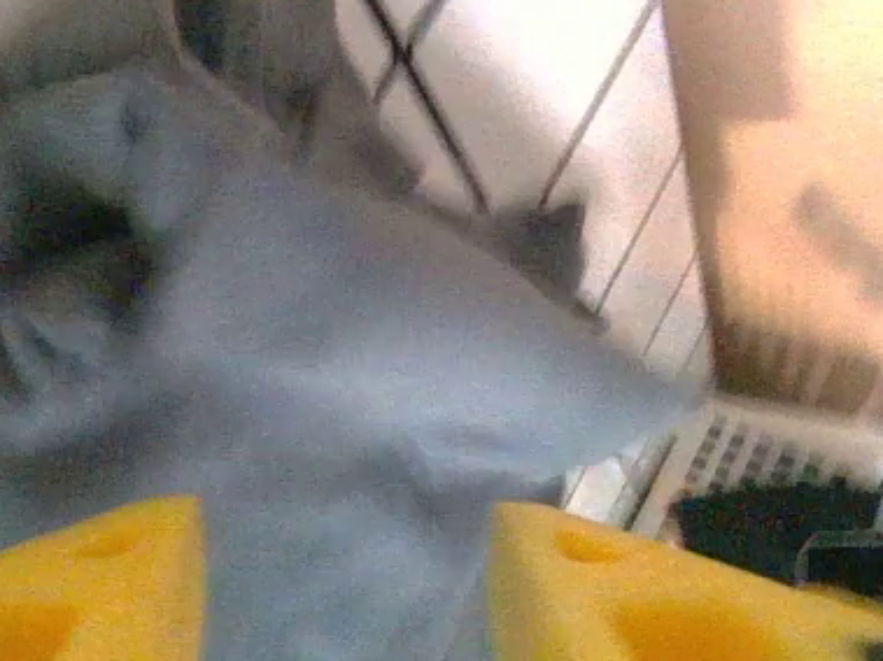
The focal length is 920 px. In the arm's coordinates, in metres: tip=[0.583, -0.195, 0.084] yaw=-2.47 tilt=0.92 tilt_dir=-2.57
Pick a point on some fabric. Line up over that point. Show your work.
Fabric: pixel (171, 280)
Spot straight below the gripper: (20, 343)
Offset right in the image ~ 0.020 m
Offset up in the image ~ 0.004 m
Image right, in the arm's axes = (cos(yaw), sin(yaw)) = (cos(-2.47), sin(-2.47)) = (-0.783, -0.622)
Image up, in the arm's axes = (-sin(yaw), cos(yaw)) = (0.622, -0.783)
Move = offset right * image right + offset up * image up = 0.020 * (-0.783, -0.622) + 0.004 * (0.622, -0.783) = (-0.013, -0.016) m
Goal = tip + move = (0.583, -0.195) + (-0.013, -0.016) = (0.570, -0.211) m
Length of the move = sqrt((-0.013)**2 + (-0.016)**2) = 0.021 m
Lined up before moving (within 0.02 m)? 0.021 >= 0.02, so no
